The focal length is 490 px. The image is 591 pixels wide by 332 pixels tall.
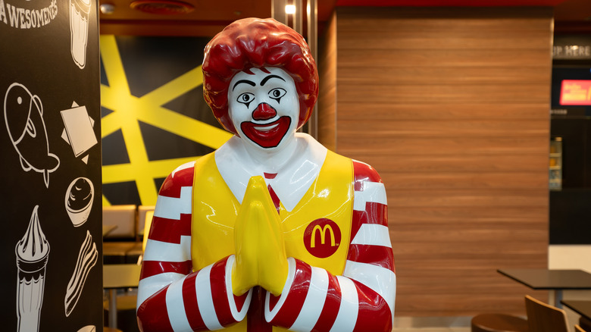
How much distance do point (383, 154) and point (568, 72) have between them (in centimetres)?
332

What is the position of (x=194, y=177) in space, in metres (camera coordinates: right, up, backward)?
(-0.26, -0.03, -1.27)

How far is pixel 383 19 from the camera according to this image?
417 cm

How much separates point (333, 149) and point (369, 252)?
3323 mm

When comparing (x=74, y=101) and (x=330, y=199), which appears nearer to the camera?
(x=330, y=199)

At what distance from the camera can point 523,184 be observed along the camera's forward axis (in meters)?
4.31

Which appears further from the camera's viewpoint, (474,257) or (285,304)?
(474,257)

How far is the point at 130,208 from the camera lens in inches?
228

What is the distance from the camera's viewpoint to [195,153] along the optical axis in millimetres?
6137

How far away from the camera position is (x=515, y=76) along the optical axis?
4230 mm

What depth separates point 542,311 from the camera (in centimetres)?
264

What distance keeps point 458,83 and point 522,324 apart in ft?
6.55

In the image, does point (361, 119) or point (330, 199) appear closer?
point (330, 199)

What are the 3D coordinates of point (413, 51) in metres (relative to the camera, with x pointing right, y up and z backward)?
(1.01, 0.97, -4.20)

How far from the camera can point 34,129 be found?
1.27 m

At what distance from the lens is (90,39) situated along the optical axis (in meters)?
1.58

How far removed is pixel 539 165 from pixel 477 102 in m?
0.79

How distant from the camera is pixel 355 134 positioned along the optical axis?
425 centimetres

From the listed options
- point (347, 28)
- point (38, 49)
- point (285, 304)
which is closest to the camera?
point (285, 304)

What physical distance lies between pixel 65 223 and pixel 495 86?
3.78 metres

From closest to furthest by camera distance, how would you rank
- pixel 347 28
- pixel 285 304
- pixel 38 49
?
pixel 285 304
pixel 38 49
pixel 347 28

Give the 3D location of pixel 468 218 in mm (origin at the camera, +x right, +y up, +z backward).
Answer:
(1519, -462, -4316)

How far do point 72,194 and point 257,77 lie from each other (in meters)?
0.71
